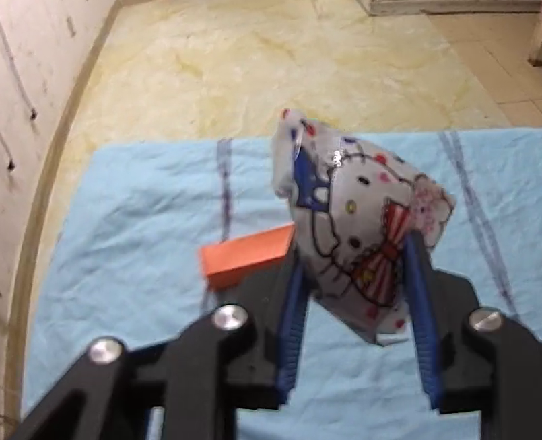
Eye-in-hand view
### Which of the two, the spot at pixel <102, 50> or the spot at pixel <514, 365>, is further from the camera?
spot at pixel <102, 50>

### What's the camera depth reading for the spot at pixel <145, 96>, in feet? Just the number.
5.5

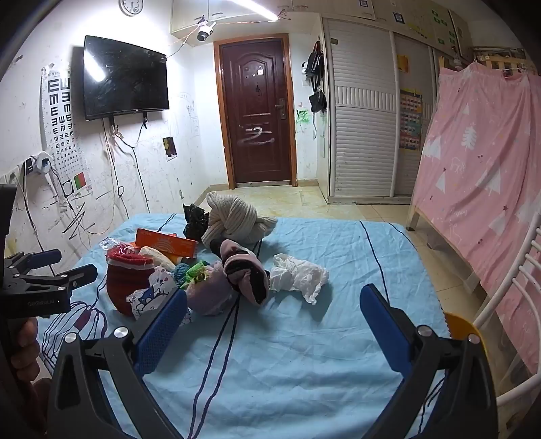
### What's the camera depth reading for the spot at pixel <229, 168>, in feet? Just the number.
8.5

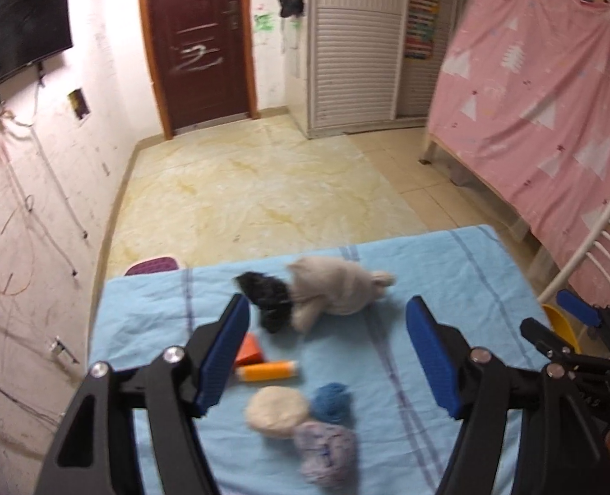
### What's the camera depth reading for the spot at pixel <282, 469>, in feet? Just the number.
0.6

